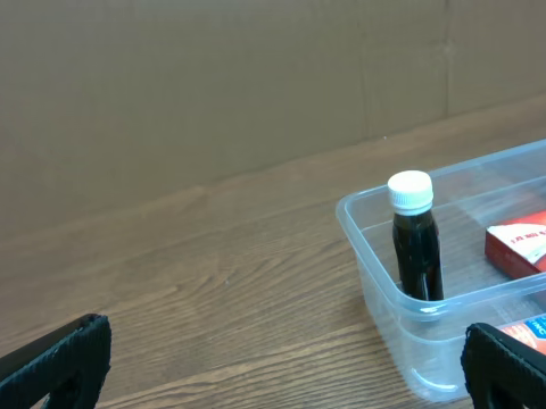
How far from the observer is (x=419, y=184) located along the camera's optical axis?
25.0 cm

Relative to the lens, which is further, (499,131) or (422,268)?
(499,131)

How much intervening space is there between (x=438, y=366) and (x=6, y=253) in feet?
2.018

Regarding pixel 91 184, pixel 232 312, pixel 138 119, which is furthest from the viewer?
pixel 91 184

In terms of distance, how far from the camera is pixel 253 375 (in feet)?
0.934

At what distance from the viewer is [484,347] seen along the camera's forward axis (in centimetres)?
8.4

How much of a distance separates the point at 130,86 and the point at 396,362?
49.4 cm

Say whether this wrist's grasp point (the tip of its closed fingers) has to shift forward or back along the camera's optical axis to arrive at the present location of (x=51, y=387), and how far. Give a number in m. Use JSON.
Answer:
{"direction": "back", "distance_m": 0.021}

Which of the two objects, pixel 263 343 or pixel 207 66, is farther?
pixel 207 66

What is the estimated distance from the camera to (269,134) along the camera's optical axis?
60.1 centimetres

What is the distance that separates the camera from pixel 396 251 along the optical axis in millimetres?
273

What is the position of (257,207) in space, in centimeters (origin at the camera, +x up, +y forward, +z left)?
(-0.4, 51.6, 2.1)

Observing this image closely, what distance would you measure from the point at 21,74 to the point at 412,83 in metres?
0.577

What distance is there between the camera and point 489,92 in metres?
0.621

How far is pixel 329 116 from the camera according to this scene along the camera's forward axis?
601 millimetres

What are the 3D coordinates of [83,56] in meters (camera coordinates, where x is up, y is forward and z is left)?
(0.203, 0.512, 0.259)

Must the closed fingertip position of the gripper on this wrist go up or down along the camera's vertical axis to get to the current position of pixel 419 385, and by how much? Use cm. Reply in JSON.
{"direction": "down", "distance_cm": 8.5}

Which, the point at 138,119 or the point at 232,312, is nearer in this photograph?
the point at 232,312

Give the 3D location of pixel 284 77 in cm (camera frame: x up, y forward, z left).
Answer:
(19.3, 56.3, -1.9)

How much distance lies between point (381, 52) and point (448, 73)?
0.414 feet

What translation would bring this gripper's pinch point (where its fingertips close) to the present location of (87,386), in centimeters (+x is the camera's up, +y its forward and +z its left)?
(-0.9, -0.8, 4.6)

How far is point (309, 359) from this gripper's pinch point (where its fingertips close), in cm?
21.1

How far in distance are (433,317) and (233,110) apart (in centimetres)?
46.3

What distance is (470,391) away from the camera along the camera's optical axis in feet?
0.297

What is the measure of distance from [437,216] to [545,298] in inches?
3.87

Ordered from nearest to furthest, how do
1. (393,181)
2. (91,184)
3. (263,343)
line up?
(393,181) < (263,343) < (91,184)

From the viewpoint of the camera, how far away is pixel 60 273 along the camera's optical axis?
484 millimetres
